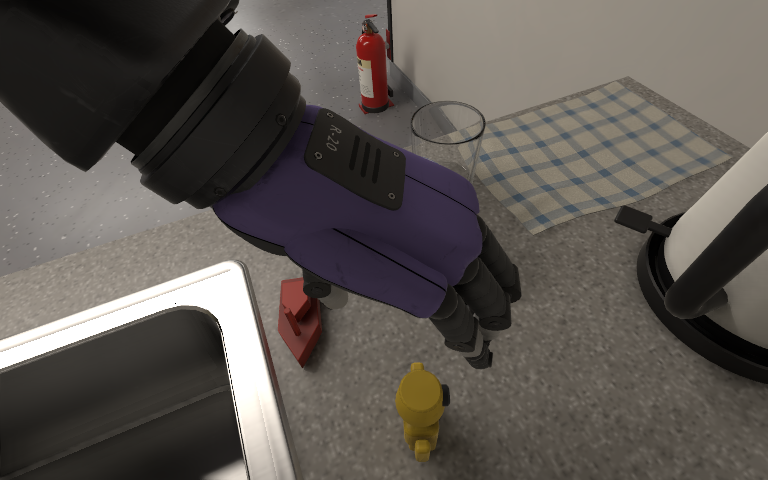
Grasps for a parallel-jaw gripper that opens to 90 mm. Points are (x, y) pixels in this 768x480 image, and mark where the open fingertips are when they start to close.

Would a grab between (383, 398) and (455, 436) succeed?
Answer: Yes

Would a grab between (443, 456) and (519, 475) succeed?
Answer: No

